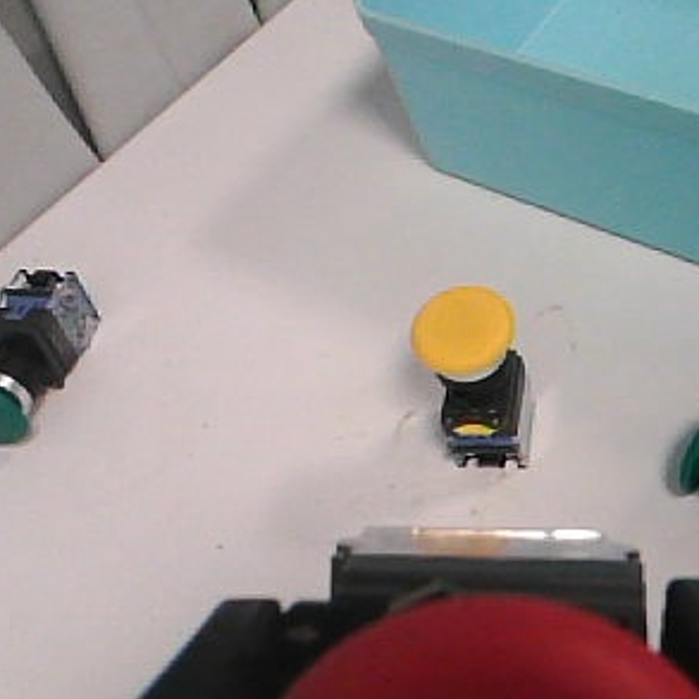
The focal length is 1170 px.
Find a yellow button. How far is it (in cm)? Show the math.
Location: (466, 328)
Edge pixels: (411, 333), (511, 333)
Size in the image = 511 - 411 = 100 px
Physical size ≈ 3.6 cm
Depth = focal length × physical size / size in the image = 1170 × 3.6 / 100 = 42.1 cm
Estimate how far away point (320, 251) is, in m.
0.546
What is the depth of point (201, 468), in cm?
48.5
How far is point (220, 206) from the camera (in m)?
0.575
